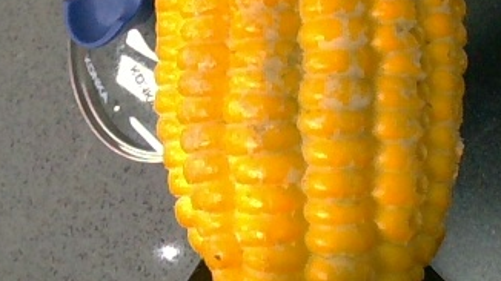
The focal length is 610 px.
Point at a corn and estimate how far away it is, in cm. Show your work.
Pixel: (311, 37)
Opposite edges: (157, 99), (461, 99)
Size in pixels = 461 - 157 = 304 px
Physical size ≈ 4.1 cm
Distance = focal length * physical size / size in pixels = 610 * 4.1 / 304 = 8.2 cm
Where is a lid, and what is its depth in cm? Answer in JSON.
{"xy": [112, 83], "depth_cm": 37.5}
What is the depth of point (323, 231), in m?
0.074
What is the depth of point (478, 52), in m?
0.236
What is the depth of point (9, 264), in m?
0.432
